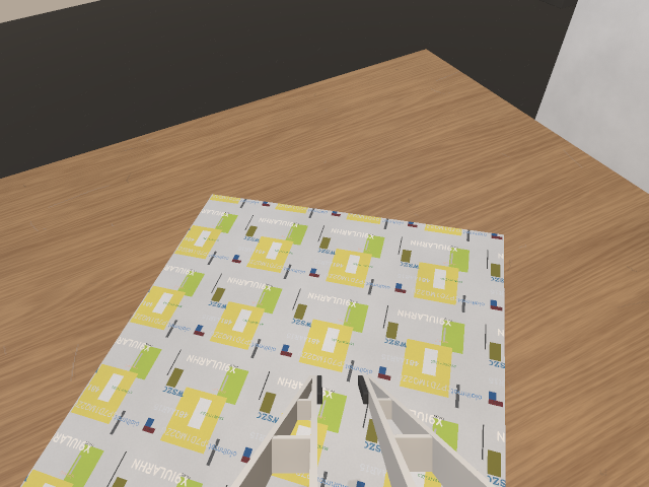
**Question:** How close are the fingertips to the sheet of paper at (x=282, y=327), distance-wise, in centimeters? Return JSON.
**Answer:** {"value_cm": 6.9}

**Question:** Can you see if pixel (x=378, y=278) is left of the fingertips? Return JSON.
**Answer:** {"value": false}

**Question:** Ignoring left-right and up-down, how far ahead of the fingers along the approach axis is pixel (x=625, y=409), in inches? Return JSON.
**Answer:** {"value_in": 0.6}

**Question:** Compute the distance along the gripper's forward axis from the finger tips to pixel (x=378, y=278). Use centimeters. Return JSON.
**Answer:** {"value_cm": 7.7}

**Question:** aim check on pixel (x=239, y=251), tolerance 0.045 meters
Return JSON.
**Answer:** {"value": false}

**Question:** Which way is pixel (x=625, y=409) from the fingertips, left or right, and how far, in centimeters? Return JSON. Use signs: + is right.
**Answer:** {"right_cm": 13.3}

